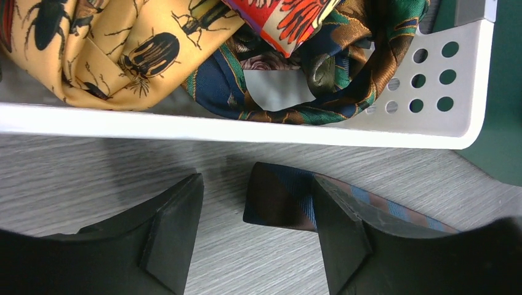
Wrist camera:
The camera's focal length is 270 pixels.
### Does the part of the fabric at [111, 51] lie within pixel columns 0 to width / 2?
yes

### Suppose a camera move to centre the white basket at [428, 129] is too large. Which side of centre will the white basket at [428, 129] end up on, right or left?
left

